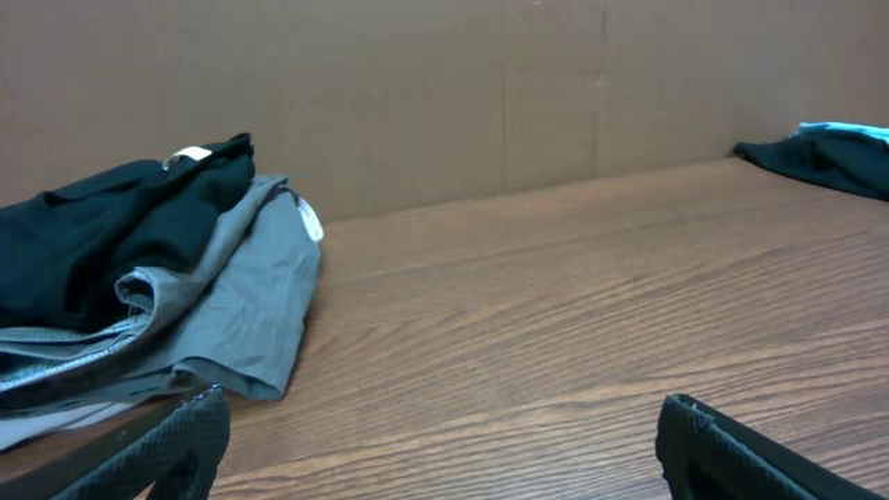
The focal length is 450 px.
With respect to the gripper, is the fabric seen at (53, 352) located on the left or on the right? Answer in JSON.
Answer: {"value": "left"}
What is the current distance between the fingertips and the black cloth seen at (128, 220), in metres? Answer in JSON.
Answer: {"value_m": 0.294}
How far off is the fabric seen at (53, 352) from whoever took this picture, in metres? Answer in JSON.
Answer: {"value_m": 0.277}
